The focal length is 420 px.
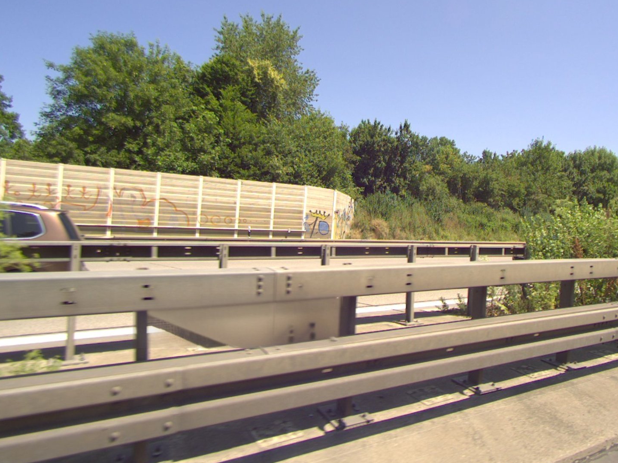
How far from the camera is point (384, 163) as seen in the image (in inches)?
1495

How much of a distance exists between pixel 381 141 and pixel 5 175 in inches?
1021

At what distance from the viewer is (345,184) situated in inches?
1302

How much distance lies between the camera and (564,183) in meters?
47.9

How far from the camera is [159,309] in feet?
7.19

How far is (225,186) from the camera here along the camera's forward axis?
22.9m

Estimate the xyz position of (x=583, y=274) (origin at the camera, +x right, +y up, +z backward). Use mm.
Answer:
(2774, -422, -4067)

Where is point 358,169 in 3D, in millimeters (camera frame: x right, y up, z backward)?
(4293, 5059, -35840)

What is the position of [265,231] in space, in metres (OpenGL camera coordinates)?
(-2.37, -0.01, -23.84)

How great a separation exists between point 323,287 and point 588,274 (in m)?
3.03

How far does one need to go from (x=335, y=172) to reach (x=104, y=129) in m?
15.5

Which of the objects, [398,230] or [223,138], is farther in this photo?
[398,230]

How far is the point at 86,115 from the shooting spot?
85.8ft

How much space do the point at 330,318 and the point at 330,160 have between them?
91.1 ft

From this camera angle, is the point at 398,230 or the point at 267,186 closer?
the point at 267,186

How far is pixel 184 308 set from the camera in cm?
224

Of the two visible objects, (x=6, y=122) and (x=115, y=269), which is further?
(x=6, y=122)

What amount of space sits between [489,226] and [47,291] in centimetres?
3949

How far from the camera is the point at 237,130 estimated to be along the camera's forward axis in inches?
1037

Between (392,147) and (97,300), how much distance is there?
3660 cm

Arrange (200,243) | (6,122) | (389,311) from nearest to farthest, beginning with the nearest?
(200,243), (389,311), (6,122)

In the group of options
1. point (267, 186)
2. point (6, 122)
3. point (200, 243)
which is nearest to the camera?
point (200, 243)

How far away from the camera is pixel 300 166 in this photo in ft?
88.8
